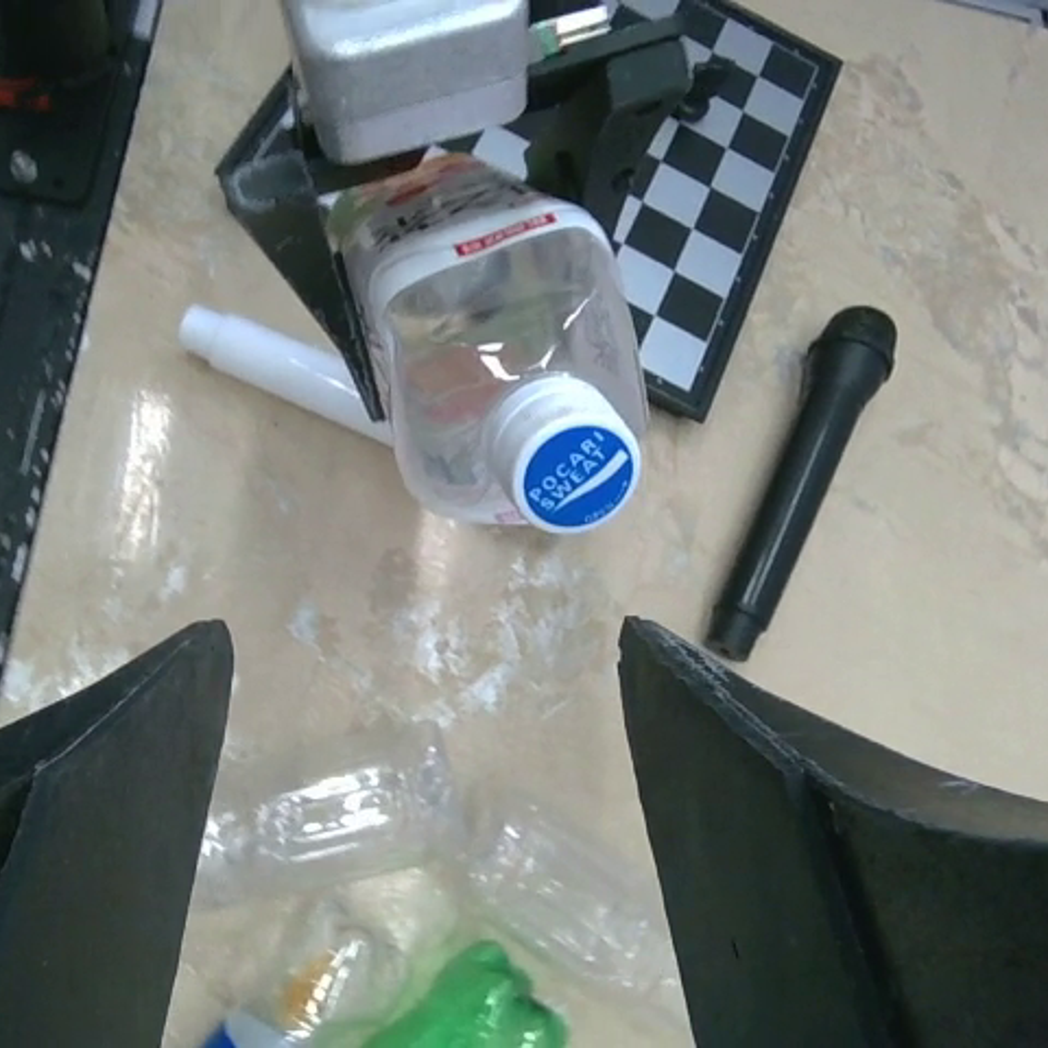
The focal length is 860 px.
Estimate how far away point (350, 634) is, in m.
0.44
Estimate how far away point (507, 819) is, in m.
0.43
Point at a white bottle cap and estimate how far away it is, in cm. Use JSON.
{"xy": [562, 453], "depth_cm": 17.8}
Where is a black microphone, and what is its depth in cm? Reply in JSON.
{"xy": [848, 361], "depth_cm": 49.8}
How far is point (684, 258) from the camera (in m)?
0.52
